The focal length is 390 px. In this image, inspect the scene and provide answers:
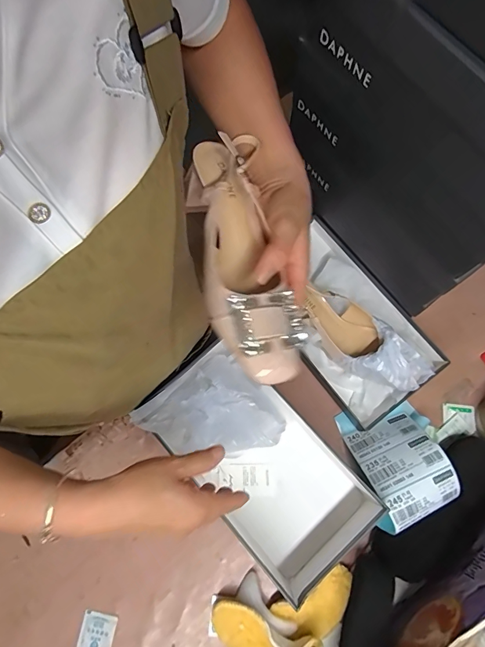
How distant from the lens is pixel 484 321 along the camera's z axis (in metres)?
0.614

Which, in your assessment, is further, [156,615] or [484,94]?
[156,615]

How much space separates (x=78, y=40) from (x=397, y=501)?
1.753 ft

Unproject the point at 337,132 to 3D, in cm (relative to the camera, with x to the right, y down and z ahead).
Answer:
(10.9, -21.7, 44.4)

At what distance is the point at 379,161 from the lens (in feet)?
1.352

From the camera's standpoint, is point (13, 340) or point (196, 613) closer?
point (13, 340)

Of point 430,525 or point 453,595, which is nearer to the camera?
point 453,595

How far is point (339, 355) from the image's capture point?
560mm

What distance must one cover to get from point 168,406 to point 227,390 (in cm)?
7.6

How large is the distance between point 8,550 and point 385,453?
53.0cm

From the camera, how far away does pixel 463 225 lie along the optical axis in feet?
1.201

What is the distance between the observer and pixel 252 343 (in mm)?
301

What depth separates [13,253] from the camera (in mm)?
216

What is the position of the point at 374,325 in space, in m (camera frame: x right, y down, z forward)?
(0.192, 0.003, 0.566)

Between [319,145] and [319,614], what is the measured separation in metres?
0.595

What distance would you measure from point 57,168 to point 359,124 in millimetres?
318

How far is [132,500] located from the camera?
0.316 metres

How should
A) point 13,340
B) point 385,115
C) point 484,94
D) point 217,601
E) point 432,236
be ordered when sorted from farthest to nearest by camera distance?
1. point 217,601
2. point 432,236
3. point 385,115
4. point 484,94
5. point 13,340

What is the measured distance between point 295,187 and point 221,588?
0.507 meters

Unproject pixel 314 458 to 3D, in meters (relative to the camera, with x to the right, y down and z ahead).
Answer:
(0.102, 0.192, 0.555)

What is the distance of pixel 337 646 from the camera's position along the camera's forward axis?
485 millimetres

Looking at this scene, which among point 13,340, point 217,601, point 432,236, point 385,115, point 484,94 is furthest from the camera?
point 217,601

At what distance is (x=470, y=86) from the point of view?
0.924ft
